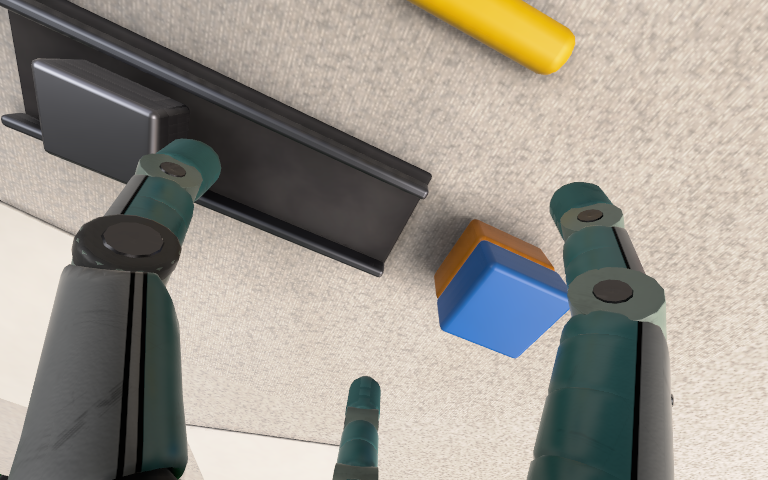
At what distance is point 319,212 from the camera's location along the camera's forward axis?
21.6 cm

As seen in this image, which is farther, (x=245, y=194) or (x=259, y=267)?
(x=259, y=267)

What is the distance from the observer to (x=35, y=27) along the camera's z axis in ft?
0.56

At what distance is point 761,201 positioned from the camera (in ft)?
0.64

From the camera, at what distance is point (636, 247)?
218mm

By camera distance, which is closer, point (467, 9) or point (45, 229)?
point (467, 9)

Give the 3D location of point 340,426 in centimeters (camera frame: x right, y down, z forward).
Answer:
(-5.3, 22.9, 36.8)

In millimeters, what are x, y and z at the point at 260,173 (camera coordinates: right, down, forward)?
(-84, -45, 205)

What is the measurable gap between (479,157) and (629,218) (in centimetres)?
11.5

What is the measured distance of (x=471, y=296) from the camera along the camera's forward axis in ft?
0.58

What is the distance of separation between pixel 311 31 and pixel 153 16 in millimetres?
90

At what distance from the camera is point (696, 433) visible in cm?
32.3

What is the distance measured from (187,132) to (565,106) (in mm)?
224

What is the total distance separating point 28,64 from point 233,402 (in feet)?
1.15

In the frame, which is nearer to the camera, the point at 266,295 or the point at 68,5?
the point at 68,5

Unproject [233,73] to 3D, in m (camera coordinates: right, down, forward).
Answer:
(-0.090, -0.100, 0.180)

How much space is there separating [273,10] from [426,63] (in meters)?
0.09

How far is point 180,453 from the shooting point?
0.05 meters

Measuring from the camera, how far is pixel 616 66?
0.16m

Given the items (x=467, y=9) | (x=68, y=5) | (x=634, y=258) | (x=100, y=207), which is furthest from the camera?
(x=100, y=207)

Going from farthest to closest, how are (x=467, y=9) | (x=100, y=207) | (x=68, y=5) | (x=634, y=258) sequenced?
1. (x=100, y=207)
2. (x=68, y=5)
3. (x=467, y=9)
4. (x=634, y=258)

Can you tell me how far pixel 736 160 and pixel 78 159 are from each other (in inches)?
15.07

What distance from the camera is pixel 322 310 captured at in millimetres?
273
